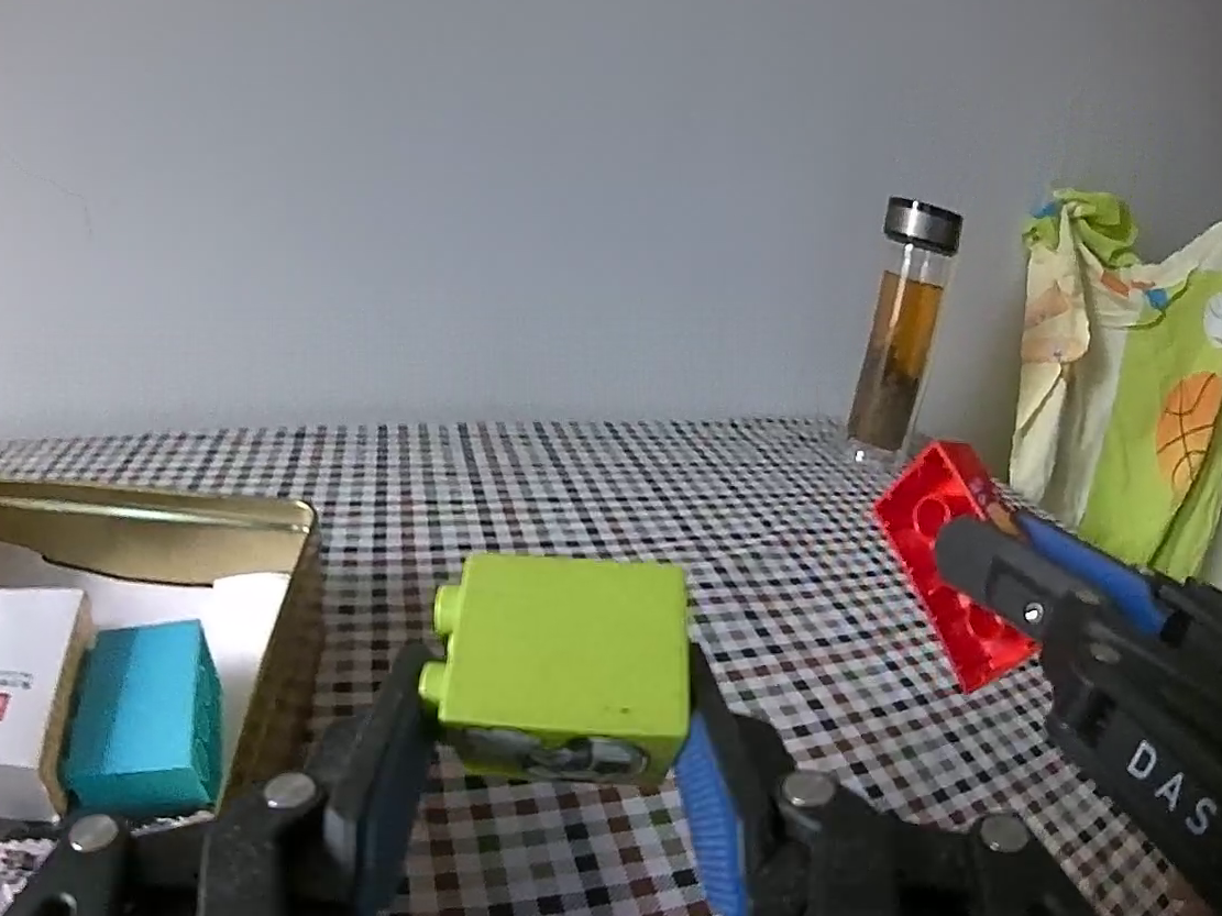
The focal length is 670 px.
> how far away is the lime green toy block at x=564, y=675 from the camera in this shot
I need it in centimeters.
Depth: 10 centimeters.
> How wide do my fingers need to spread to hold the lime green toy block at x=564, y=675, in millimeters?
Around 39 millimeters, I'd say.
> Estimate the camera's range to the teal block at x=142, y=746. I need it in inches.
Its depth is about 6 inches.
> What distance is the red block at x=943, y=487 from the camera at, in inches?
Maybe 6 inches.
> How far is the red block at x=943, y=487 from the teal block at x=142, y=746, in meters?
They're about 0.23 meters apart.
